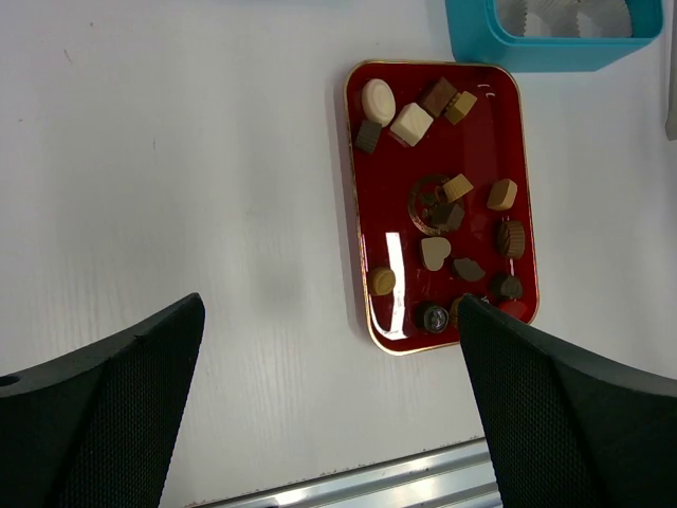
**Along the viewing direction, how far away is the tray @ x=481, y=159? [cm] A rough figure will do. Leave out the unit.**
38

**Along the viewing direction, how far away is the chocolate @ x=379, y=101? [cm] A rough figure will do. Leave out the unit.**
33

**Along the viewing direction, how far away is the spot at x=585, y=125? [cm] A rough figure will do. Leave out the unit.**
41

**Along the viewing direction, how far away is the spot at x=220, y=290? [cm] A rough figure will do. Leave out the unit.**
31

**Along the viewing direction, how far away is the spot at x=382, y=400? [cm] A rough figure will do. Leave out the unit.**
35

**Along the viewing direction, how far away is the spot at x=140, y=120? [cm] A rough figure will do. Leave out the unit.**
30

